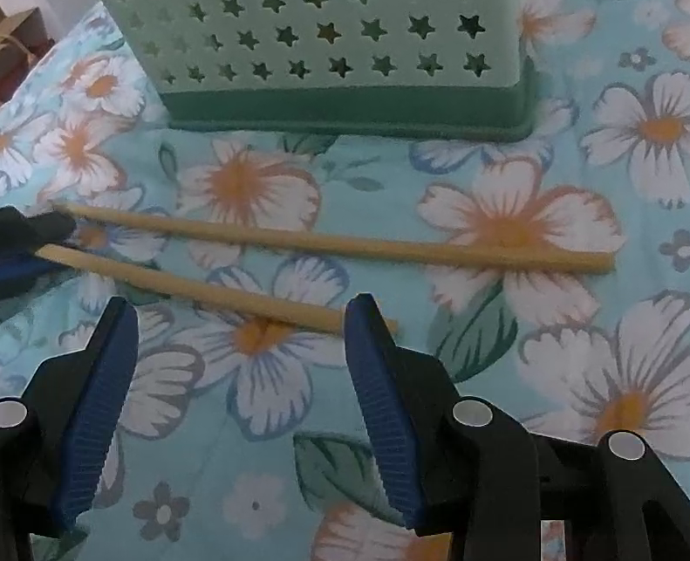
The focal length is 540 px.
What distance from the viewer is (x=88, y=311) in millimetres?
197

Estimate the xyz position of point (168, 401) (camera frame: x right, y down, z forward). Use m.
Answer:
(-0.055, 0.041, 0.165)

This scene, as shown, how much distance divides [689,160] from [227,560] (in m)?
0.194

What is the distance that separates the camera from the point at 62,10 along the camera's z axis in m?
1.126

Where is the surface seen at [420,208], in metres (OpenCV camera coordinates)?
(0.027, -0.024, 0.185)

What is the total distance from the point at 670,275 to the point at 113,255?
8.17 inches

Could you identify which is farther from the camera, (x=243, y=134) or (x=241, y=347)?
(x=243, y=134)

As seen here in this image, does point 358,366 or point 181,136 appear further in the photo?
point 181,136

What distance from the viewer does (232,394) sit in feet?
0.532

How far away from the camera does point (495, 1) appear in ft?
0.518

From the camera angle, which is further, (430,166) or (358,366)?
(430,166)

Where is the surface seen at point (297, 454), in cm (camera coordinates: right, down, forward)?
(-1.2, 5.0, 14.8)

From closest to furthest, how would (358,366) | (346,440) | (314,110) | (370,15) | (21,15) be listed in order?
(358,366)
(346,440)
(370,15)
(314,110)
(21,15)

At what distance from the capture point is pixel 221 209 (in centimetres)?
20.8

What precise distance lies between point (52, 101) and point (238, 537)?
28.2 cm

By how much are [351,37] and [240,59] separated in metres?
0.056

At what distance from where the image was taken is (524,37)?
0.738 feet

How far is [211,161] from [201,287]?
62 millimetres

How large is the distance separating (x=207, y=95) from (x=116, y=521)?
0.626 ft

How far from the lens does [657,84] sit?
182mm

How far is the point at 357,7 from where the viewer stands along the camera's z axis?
176 millimetres

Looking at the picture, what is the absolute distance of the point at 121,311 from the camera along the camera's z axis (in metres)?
0.107

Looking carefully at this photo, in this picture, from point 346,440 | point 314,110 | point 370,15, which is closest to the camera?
point 346,440
